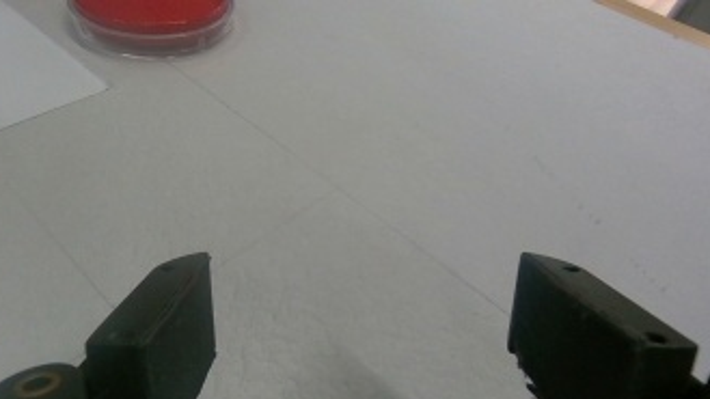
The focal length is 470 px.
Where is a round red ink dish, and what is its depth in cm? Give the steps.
Location: (128, 26)
Endpoints: (76, 29), (229, 29)
Apparent size = 229 - 76 = 153 px
Real size ~ 7.3 cm
Distance = focal length * real size / apparent size = 470 * 7.3 / 153 = 22.4 cm
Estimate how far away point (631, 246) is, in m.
0.184
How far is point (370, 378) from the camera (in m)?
0.136
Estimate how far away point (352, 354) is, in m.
0.140
